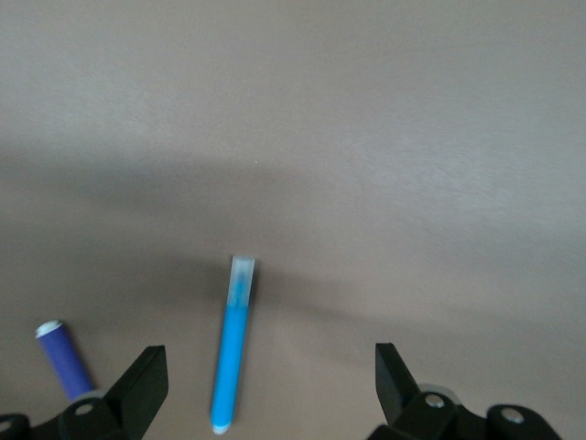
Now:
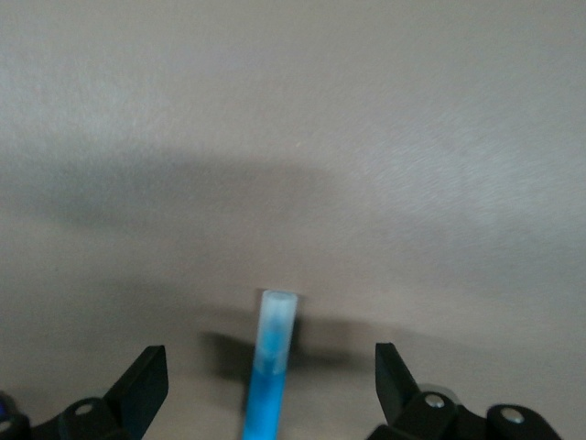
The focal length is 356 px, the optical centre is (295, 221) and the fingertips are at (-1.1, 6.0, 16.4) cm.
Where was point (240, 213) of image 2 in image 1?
[216, 201]
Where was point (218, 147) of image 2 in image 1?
[200, 154]
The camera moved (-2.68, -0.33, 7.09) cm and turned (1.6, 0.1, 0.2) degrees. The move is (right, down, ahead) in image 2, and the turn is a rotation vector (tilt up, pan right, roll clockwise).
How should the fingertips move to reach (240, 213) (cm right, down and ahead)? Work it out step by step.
In image 1: (216, 201)
Lens distortion: small
Corrected for the turn = (216, 201) rotated by (-1.6, -0.1, -0.2) degrees = (215, 211)
Shift in x = 215 - 240 = -25 px
Pixels from centre = 215 - 295 = -80 px
Depth = (focal length × move right - pixels from centre × move ahead) / shift = (356 × (-2.68) - (-80) × 7.09) / (-25) = (-954.08 - (-567.2)) / (-25) = -386.88 / (-25) = 15.5 cm
Right of the camera = (x - centre x) × depth / focal length = (240 - 295) × 15.5 / 356 = -2.4 cm
Down from the camera = (y - centre y) × depth / focal length = (213 - 221) × 15.5 / 356 = -0.3 cm
Offset = (right, down, depth) - fingertips = (-2.4, -0.3, 15.5) - (-1.1, 6.0, 16.4) = (-1.3, -6.3, -0.9) cm
Between the fingers? no
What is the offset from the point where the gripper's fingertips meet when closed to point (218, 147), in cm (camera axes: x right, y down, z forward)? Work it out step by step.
In image 1: (200, 154)
Lens distortion: small
Corrected for the turn = (200, 154) rotated by (-1.6, -0.1, -0.2) degrees = (200, 165)
Shift in x = 200 - 218 = -18 px
Pixels from centre = 200 - 295 = -95 px
Depth = (focal length × move right - pixels from centre × move ahead) / shift = (356 × (-2.68) - (-95) × 7.09) / (-18) = (-954.08 - (-673.55)) / (-18) = -280.53 / (-18) = 15.6 cm
Right of the camera = (x - centre x) × depth / focal length = (218 - 295) × 15.6 / 356 = -3.4 cm
Down from the camera = (y - centre y) × depth / focal length = (147 - 221) × 15.6 / 356 = -3.2 cm
Offset = (right, down, depth) - fingertips = (-3.4, -3.2, 15.6) - (-1.1, 6.0, 16.4) = (-2.3, -9.2, -0.8) cm
Between the fingers? no
